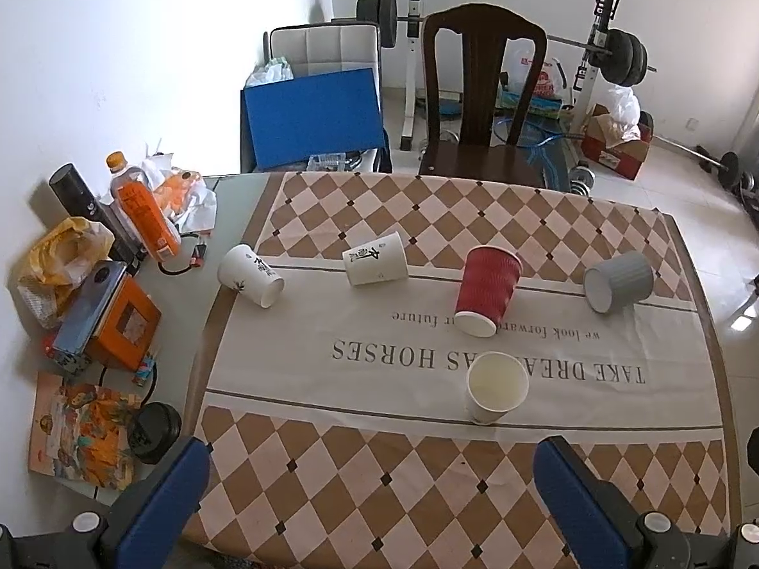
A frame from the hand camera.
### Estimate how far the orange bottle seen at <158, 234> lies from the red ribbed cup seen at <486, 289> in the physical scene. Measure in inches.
21.6 inches

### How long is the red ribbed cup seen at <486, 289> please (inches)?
5.1 inches

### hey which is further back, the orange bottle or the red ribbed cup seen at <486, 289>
the orange bottle

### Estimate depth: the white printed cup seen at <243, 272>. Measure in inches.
22.3 inches

